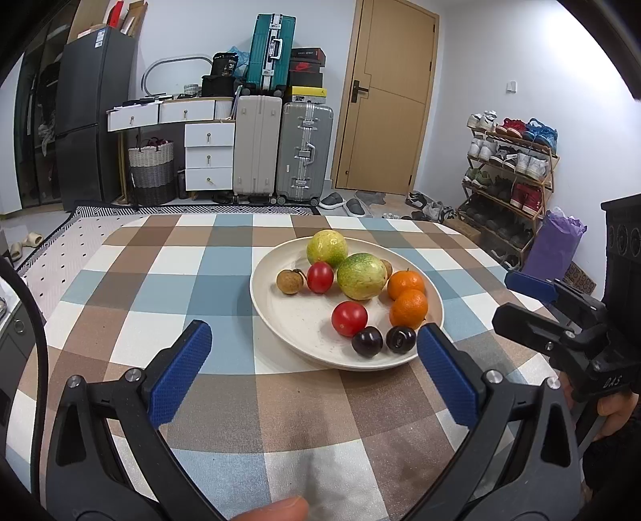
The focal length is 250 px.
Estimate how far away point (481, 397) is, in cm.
5.2
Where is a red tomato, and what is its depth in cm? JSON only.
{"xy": [350, 315], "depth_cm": 22.3}
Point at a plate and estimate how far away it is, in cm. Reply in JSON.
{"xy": [299, 319], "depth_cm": 25.2}
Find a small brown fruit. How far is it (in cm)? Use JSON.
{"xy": [288, 281], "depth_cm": 26.7}
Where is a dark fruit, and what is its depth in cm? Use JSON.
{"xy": [368, 340], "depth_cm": 20.0}
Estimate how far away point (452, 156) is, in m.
1.995
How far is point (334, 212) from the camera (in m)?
1.883
